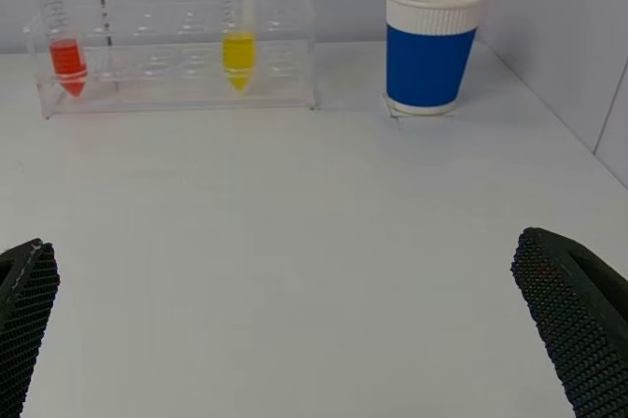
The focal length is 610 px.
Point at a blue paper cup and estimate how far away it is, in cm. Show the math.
Position in the image: (435, 6)
Opposite edges: (386, 46), (470, 46)
Span in the image = 470 − 386 = 84 px
True span ≈ 6.3 cm
Depth = focal length × true span / span in the image = 610 × 6.3 / 84 = 45.8 cm
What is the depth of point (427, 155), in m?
0.449
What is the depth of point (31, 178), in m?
0.441
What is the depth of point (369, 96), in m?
0.537
